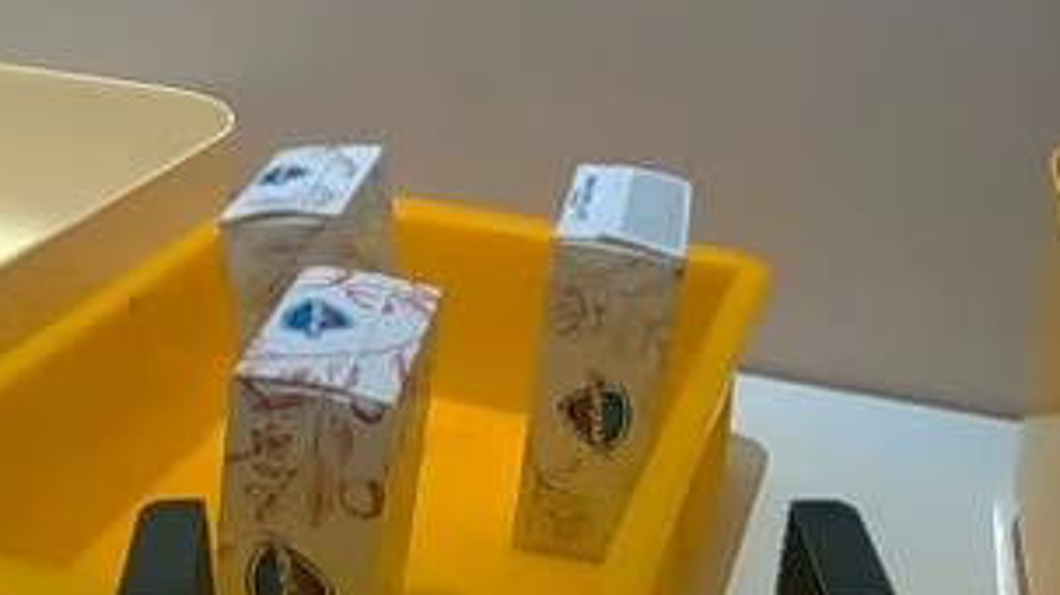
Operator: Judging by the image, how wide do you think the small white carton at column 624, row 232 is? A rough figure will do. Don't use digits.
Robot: three centimetres
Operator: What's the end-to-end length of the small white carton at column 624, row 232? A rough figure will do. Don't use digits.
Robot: eleven centimetres
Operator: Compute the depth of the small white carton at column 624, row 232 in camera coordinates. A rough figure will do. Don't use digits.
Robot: thirty-six centimetres
